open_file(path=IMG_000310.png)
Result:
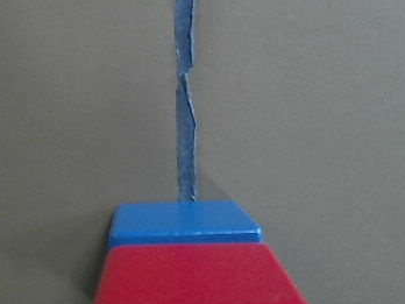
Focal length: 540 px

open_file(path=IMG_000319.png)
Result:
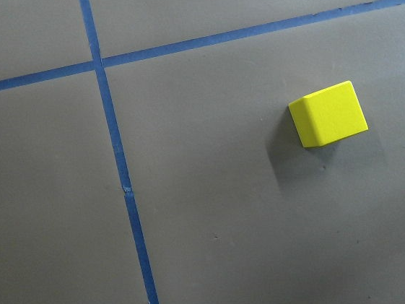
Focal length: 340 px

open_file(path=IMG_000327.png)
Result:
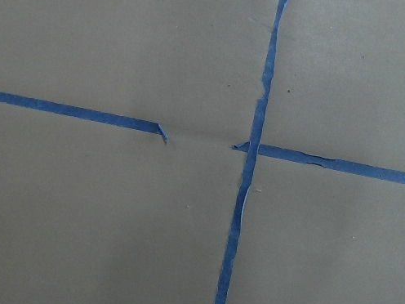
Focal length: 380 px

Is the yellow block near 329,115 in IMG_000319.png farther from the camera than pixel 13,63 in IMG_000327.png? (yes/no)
No
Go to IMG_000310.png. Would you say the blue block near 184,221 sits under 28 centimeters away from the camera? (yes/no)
Yes
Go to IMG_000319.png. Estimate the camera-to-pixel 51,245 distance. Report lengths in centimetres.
33.9 centimeters
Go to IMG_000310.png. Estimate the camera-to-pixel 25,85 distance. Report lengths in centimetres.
21.2 centimeters
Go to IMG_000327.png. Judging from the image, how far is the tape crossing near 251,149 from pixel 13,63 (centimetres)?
24.7 centimeters
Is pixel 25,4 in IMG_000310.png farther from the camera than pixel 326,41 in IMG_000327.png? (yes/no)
No
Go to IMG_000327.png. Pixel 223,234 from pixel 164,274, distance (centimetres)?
6.4 centimeters
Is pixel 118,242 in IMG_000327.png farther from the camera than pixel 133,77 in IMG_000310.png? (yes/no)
Yes
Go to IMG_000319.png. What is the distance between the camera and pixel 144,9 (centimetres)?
34.9 centimeters
